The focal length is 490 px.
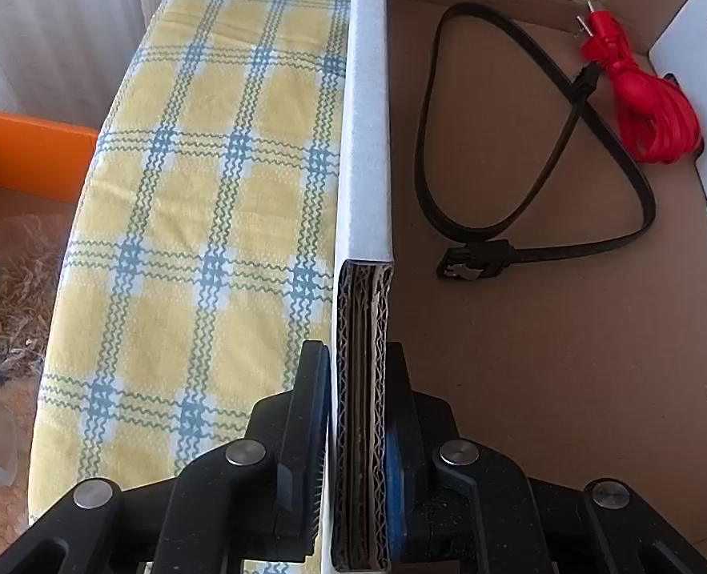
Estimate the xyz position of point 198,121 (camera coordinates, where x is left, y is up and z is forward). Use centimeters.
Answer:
(5.8, 6.1, 17.2)

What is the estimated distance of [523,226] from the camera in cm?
16.9

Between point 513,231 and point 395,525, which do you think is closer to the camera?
point 395,525

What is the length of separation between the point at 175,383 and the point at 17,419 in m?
0.189

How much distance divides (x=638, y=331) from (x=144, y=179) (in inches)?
7.34

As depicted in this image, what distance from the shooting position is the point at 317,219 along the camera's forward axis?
16.3 cm

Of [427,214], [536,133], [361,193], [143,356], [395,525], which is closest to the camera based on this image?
[395,525]

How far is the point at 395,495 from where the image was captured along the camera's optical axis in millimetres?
78

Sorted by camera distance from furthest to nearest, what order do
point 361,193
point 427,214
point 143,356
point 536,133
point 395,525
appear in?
point 536,133
point 427,214
point 143,356
point 361,193
point 395,525

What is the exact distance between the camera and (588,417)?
0.147 metres

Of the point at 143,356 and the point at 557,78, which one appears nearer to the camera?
the point at 143,356

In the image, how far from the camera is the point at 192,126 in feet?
0.561

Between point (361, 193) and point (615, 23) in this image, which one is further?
point (615, 23)

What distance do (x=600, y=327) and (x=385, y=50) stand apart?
0.118 metres

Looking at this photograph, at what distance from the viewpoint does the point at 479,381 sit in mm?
148

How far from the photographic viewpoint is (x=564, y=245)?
16.9cm

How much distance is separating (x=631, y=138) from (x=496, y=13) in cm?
8.7

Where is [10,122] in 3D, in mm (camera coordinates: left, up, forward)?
(194, 88, 219)

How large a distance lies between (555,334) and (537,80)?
11.6 centimetres

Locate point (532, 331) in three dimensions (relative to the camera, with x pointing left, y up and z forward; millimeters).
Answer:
(-58, -15, 155)

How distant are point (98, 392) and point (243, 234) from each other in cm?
7.0

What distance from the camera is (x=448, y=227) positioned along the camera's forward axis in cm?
16.3

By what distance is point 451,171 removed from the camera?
0.568 ft
